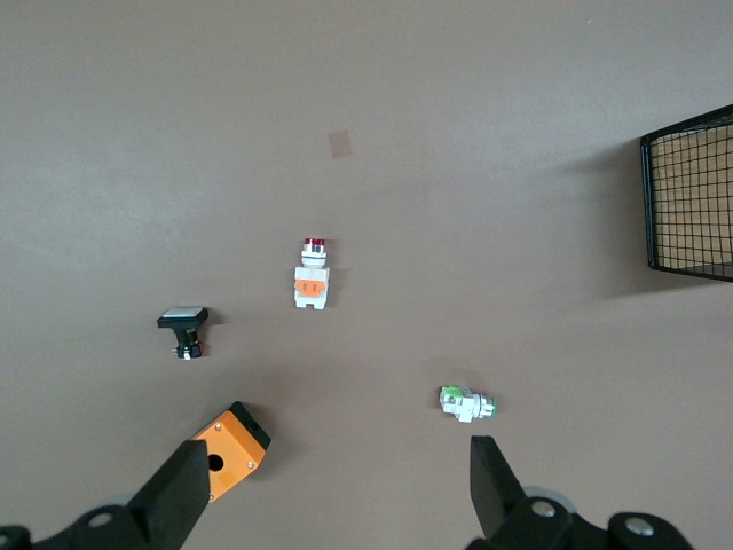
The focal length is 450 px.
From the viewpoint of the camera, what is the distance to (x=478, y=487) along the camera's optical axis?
0.138 metres

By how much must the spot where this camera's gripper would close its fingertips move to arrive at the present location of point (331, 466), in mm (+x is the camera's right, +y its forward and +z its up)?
(-40, 416, -183)

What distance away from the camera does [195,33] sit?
0.513m

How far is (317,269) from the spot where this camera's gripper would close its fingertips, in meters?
0.368

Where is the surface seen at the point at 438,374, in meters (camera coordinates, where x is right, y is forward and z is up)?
(0.086, 0.559, -0.119)

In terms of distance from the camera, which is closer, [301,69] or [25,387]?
[301,69]

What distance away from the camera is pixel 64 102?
1.729 feet

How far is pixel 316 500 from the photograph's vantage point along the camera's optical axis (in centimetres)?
58.8

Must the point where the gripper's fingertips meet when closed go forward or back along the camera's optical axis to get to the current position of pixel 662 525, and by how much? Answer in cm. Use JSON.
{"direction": "back", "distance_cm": 7.0}

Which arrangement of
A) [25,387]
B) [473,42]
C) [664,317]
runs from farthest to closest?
[25,387] > [664,317] > [473,42]

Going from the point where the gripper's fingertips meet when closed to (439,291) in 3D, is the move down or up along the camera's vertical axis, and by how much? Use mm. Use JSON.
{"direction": "up", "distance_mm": 48}

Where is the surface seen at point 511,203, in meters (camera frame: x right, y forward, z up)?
(0.169, 0.529, 0.091)

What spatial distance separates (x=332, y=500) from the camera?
58.7 cm

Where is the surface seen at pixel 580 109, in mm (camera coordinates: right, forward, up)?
(244, 512, 198)

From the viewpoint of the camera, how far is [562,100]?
0.512m

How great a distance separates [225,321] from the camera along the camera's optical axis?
1.832ft

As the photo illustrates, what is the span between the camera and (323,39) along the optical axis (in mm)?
510

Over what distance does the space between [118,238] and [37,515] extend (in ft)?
1.315

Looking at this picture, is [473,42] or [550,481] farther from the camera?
[550,481]

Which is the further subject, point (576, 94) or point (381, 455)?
point (381, 455)

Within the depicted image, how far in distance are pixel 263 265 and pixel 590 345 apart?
1.366 ft

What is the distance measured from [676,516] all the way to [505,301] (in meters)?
0.366

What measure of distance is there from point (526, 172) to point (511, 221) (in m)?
0.060

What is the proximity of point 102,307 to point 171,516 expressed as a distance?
0.523 meters

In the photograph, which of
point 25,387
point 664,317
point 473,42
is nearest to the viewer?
point 473,42

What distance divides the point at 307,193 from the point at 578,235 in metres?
0.330

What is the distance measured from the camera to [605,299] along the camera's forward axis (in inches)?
21.29
